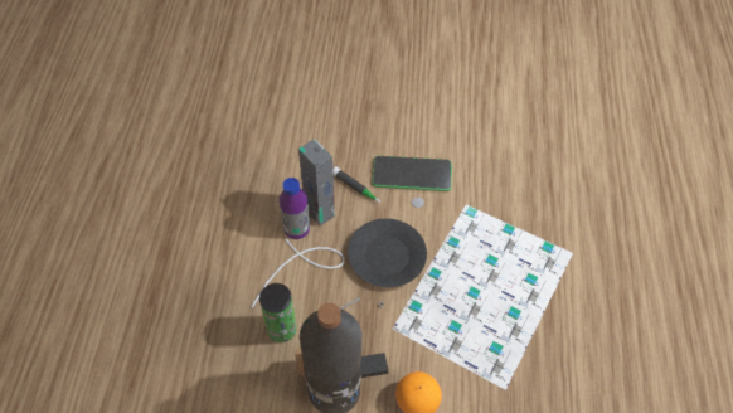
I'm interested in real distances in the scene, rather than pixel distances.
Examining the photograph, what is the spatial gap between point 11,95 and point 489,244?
1088 millimetres

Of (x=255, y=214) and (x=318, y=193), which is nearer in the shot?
(x=318, y=193)

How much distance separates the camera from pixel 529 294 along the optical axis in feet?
4.20

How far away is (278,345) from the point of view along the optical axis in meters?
1.21

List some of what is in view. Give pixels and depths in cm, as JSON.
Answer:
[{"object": "marker", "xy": [353, 184], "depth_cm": 138.1}, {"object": "block", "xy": [374, 365], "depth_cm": 118.1}, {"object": "phone", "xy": [412, 173], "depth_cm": 140.7}, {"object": "bottle", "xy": [294, 209], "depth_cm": 124.1}]

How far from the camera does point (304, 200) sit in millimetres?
1246

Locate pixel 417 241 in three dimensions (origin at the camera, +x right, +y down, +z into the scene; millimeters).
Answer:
(93, 64, 1316)

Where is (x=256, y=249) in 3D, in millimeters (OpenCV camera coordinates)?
(-208, 82, 1315)

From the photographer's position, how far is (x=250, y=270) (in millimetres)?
1292

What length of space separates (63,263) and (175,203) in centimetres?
24.2

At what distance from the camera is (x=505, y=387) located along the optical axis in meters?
1.19

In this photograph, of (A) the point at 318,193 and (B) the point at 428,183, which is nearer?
(A) the point at 318,193

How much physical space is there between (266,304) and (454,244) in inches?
15.66

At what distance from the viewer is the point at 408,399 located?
1.11m

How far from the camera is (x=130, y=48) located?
62.88 inches

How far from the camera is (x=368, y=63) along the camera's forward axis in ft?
5.17

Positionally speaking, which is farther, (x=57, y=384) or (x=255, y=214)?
(x=255, y=214)

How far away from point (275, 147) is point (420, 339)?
1.638 feet
